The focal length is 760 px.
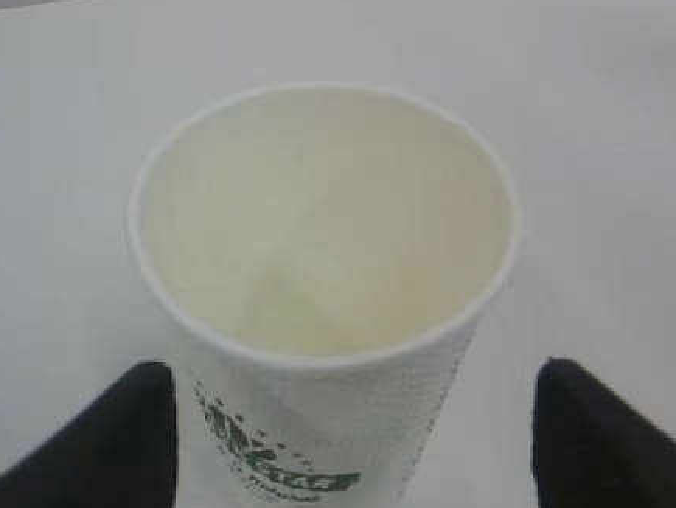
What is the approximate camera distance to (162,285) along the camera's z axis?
14.9cm

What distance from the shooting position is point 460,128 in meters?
0.18

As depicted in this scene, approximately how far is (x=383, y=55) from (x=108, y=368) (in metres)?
0.23

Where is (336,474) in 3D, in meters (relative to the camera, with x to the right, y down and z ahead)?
(0.000, 0.052, 0.183)

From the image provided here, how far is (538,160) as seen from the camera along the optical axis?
35.5 cm

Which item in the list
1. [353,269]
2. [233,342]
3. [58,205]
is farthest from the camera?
[58,205]

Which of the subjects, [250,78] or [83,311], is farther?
[250,78]

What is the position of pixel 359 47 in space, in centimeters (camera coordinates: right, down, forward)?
(1.2, -11.4, 41.8)

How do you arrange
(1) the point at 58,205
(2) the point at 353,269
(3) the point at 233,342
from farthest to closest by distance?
(1) the point at 58,205, (2) the point at 353,269, (3) the point at 233,342

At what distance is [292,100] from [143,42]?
253mm

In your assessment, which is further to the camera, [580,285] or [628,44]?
[628,44]

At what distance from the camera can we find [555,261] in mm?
311

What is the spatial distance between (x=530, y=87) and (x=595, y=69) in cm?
4.3

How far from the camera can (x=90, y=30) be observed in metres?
0.42

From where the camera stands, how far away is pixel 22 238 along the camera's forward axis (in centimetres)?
31.1

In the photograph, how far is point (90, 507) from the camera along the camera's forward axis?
86 millimetres

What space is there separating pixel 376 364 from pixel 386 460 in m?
0.06

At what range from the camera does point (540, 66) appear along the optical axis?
0.41m

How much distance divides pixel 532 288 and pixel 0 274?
0.676 ft

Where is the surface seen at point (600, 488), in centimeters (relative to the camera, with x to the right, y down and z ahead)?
(3.1, 2.8, 9.3)

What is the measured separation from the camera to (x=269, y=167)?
0.20m

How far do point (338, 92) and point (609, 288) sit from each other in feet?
0.53

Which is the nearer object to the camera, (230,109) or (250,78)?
(230,109)
